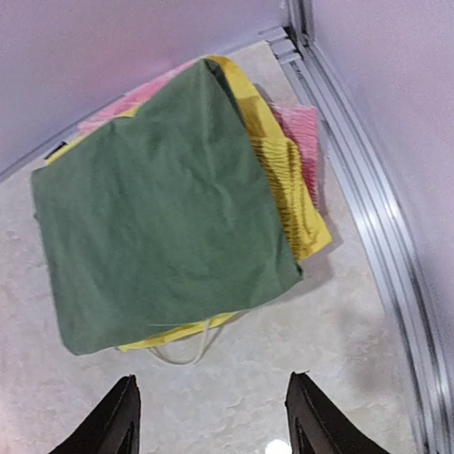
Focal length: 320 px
You're trying to reach the metal rail at (359,190). Move left or right?
To center on the metal rail at (359,190), the arm must translate right.
How far ahead along the tool axis is the metal rail at (359,190) from the TCP?
The metal rail at (359,190) lies ahead of the gripper tips, along the gripper axis, by 27.2 centimetres.
